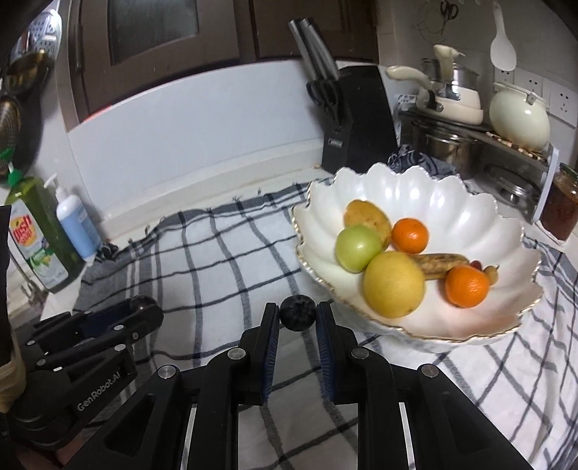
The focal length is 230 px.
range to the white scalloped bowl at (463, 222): 0.26 m
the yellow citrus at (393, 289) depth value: 0.17 m
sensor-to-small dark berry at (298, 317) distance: 0.12 m
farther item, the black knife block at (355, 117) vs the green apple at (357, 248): the black knife block
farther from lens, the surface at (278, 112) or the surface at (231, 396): the surface at (278, 112)
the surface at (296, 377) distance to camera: 0.17 m
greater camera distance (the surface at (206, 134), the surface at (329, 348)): the surface at (206, 134)
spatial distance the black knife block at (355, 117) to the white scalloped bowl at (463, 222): 0.26 m
